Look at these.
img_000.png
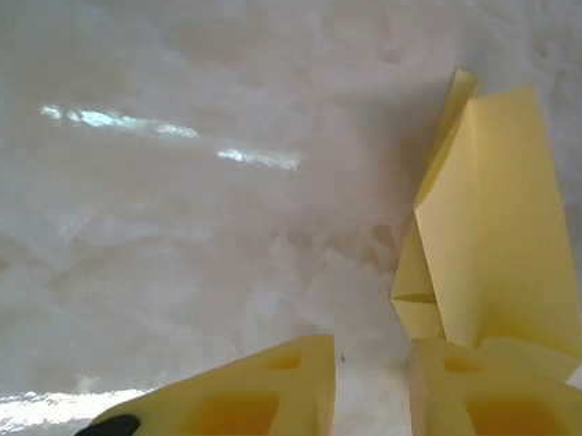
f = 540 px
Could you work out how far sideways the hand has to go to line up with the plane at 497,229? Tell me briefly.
Best guess: 1.8 inches to the right.
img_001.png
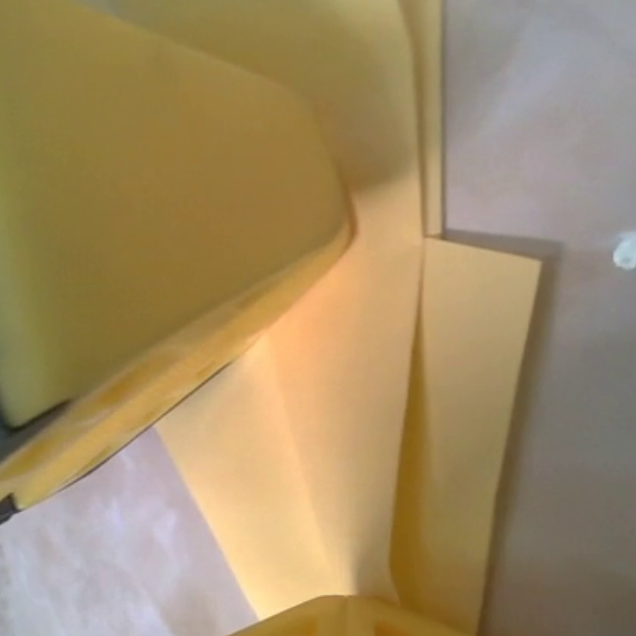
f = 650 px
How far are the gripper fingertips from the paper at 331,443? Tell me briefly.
About 1.1 inches.
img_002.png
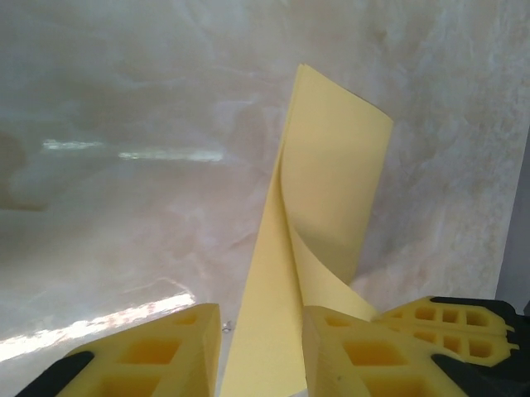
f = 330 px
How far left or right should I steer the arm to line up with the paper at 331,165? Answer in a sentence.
I'd say 1.6 inches to the right.
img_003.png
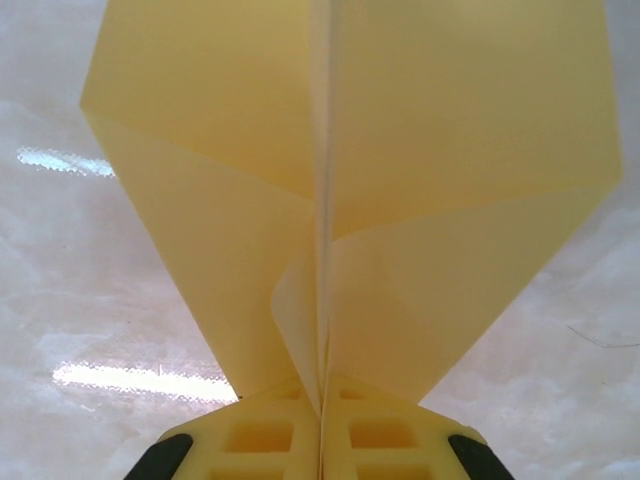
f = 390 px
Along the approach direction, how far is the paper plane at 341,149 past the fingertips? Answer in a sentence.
That'd be 1.7 inches.
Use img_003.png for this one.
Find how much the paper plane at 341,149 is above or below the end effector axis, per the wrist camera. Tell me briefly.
1.9 inches up relative to the gripper axis.
